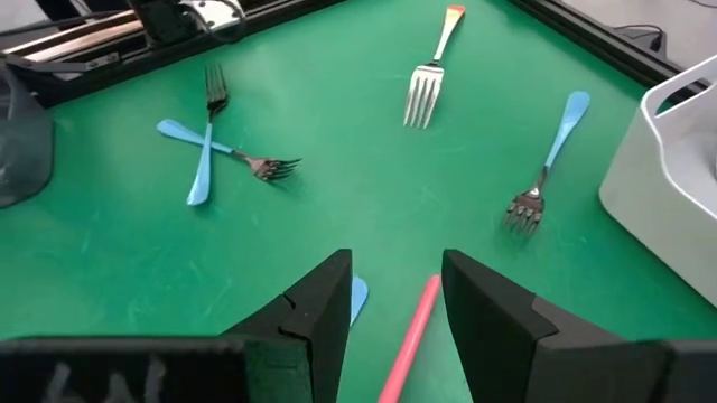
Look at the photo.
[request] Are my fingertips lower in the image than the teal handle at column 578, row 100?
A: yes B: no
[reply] A
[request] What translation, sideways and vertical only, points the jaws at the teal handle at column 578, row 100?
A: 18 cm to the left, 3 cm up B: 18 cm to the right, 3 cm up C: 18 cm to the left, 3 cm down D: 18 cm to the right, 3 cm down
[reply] B
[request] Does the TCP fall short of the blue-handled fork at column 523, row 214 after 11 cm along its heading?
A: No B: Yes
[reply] B
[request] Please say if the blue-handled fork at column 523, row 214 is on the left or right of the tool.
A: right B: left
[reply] A
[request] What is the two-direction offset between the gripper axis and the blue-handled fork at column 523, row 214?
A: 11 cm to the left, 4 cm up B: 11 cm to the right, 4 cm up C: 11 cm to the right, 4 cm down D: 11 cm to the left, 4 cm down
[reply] C
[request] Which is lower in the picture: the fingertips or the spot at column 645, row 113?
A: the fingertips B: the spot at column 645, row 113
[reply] A
